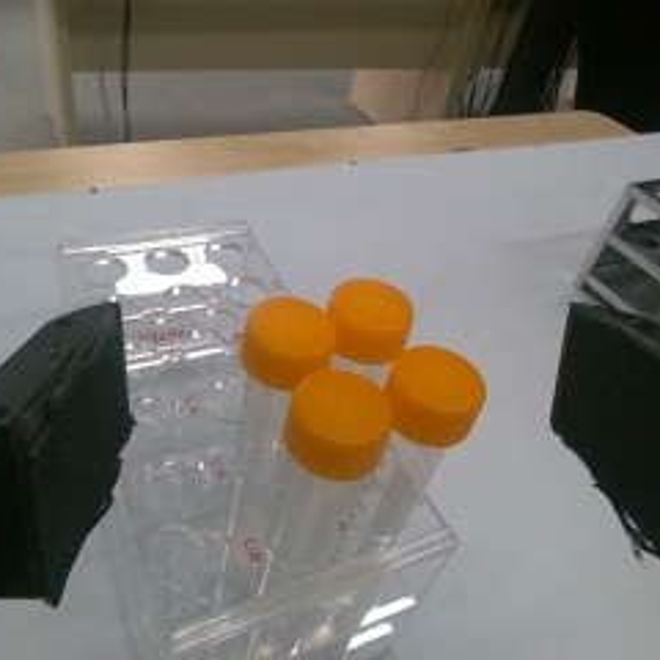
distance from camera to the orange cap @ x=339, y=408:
11.7 cm
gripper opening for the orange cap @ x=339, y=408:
2.0 cm
